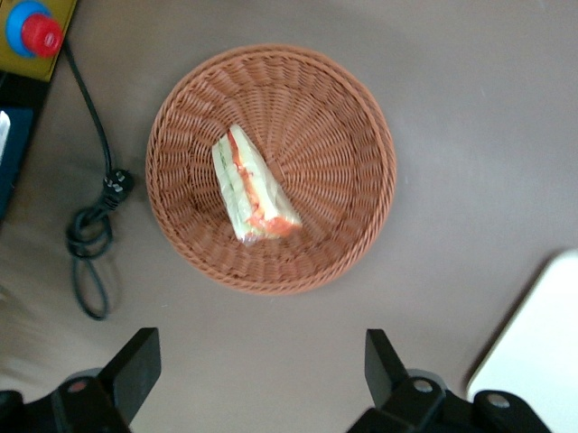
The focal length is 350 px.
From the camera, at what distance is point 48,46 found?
37.7 centimetres

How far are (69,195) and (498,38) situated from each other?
58.9 cm

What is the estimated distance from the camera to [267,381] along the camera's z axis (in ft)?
1.75

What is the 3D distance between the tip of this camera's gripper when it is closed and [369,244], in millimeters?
281

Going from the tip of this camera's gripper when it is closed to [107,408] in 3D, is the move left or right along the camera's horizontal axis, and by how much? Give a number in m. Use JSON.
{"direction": "left", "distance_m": 0.036}

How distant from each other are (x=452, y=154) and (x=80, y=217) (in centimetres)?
50.0

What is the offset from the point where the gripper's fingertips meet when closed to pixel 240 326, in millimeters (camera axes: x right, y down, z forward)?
(-63, 102, 351)

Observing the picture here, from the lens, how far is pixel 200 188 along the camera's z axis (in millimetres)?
460

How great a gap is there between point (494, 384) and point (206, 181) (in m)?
0.51

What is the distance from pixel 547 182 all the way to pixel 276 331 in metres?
0.42

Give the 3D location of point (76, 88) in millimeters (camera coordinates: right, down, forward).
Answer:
(-278, -171, 449)

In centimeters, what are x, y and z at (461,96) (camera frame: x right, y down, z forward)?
(21.4, -15.6, 43.6)

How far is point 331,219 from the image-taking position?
46.1cm

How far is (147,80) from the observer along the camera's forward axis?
44.4 centimetres

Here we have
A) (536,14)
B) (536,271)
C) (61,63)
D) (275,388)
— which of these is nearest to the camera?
(536,14)

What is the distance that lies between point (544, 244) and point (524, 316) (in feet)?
0.34

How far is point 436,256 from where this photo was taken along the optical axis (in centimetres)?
48.2

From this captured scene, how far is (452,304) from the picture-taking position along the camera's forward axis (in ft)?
1.63

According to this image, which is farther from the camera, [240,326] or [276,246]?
[240,326]

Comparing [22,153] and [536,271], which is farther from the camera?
[536,271]

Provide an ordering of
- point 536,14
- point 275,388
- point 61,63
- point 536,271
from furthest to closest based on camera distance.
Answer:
point 275,388, point 536,271, point 61,63, point 536,14

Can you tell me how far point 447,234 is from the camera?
0.47 meters

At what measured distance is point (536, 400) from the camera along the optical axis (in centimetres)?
52.0

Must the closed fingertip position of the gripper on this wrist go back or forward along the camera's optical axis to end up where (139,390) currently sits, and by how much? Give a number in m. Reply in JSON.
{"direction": "back", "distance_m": 0.035}

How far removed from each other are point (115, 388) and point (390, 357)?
92mm

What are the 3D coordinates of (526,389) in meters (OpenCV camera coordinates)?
(0.349, 0.249, 0.517)

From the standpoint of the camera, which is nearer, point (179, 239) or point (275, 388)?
point (179, 239)
